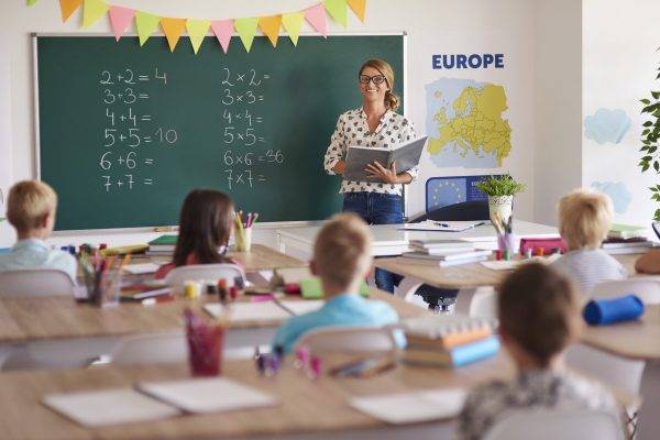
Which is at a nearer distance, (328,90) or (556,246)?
(556,246)

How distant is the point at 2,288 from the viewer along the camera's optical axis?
5644 mm

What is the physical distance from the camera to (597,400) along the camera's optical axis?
283 cm

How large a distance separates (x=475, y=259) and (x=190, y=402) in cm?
371

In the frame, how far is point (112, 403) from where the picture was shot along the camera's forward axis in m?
3.17

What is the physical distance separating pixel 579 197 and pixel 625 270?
1.34ft

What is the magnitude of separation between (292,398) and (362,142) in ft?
21.3

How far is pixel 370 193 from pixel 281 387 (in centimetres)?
621

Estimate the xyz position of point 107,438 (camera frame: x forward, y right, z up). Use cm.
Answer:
(284, -41, -41)

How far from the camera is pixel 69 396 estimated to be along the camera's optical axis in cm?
325

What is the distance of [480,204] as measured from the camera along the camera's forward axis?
10.1 meters

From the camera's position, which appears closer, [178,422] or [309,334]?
[178,422]

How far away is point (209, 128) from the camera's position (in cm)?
988

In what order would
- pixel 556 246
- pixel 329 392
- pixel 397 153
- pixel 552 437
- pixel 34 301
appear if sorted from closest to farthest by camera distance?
pixel 552 437
pixel 329 392
pixel 34 301
pixel 556 246
pixel 397 153

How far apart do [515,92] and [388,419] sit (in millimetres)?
7989

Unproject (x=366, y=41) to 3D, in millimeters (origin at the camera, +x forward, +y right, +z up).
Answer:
(10201, 246, 1194)

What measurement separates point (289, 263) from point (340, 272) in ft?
9.27

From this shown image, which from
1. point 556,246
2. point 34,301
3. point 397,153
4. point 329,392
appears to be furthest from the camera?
point 397,153

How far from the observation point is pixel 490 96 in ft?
35.0

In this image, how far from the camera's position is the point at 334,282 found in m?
4.05

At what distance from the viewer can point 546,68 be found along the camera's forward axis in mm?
10616

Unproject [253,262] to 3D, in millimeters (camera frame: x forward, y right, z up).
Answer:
(6863, -343, -190)

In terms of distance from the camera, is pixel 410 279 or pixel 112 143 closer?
pixel 410 279
